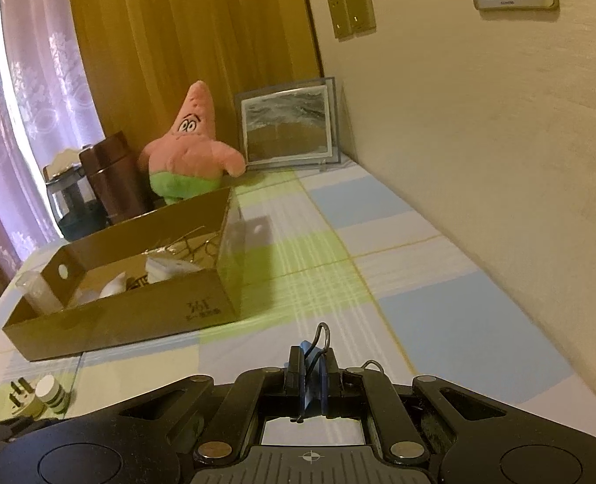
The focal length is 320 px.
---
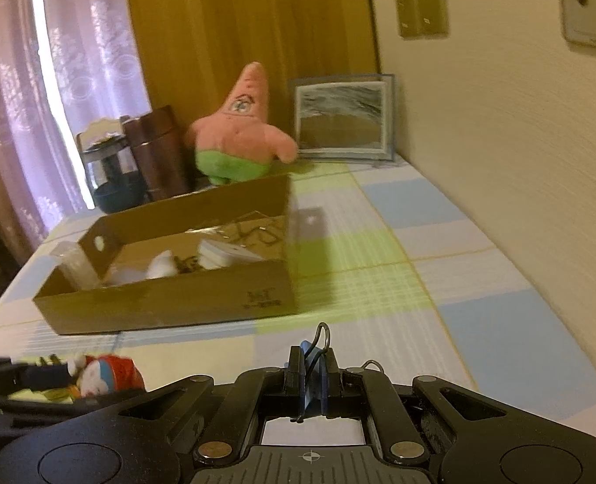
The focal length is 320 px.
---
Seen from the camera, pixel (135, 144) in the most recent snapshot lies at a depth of 0.57 meters.
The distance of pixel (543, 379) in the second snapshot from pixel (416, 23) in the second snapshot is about 0.50 meters.
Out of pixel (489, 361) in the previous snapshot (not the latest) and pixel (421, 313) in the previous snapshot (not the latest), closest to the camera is pixel (489, 361) in the previous snapshot (not the latest).
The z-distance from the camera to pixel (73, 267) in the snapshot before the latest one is 0.48 meters.
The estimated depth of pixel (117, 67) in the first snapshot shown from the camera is 0.55 meters.
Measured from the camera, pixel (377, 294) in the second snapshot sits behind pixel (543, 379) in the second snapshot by 0.12 meters.
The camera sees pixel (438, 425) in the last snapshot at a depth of 0.06 meters.
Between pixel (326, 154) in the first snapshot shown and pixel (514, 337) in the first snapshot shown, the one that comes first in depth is pixel (514, 337) in the first snapshot shown.
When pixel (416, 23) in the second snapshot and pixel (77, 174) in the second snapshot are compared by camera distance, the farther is pixel (77, 174) in the second snapshot.
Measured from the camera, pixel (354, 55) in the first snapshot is 0.47 meters away.
